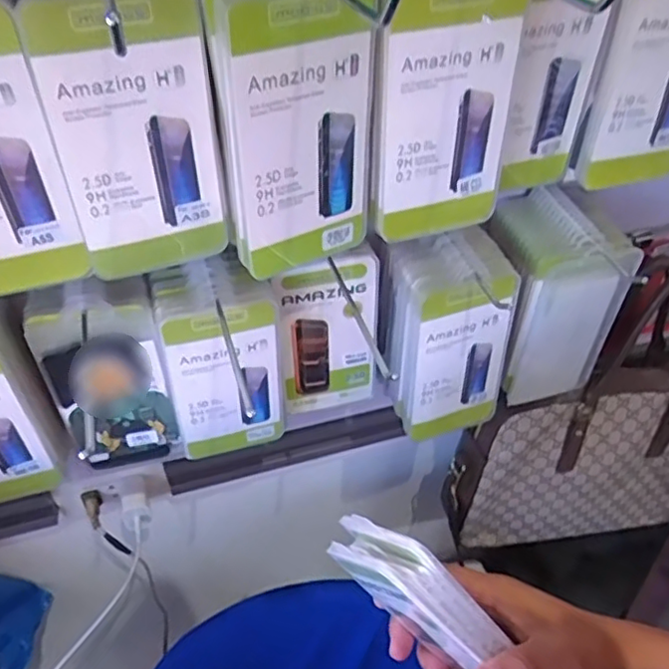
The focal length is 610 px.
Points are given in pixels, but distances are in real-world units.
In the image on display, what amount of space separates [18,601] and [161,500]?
0.22 meters

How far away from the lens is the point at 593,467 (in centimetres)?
75.8

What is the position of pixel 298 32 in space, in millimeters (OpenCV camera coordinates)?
(-19, -157, 319)

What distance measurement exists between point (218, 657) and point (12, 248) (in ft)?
1.63

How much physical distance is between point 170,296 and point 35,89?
0.574ft

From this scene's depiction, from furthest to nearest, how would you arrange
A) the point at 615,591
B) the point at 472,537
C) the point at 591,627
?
1. the point at 615,591
2. the point at 472,537
3. the point at 591,627

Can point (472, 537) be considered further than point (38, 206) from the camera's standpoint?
Yes

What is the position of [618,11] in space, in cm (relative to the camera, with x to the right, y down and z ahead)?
(18.6, -21.1, 40.1)

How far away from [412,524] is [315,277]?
25.93 inches

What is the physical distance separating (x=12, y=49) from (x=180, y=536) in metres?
0.68

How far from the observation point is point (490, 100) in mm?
392

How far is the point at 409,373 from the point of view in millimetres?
535

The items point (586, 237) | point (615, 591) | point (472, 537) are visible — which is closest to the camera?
point (586, 237)

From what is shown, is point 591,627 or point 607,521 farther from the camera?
point 607,521

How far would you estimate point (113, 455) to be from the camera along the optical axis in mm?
532

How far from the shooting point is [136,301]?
17.85 inches

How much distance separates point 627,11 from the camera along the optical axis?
1.315 feet

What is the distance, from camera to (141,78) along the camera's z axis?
32.9cm

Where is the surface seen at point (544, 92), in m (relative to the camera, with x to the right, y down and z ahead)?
(0.153, -0.177, 0.449)

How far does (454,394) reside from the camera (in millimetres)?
546

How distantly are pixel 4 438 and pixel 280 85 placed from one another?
0.33 meters

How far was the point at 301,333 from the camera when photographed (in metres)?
0.52

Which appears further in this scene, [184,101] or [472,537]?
[472,537]
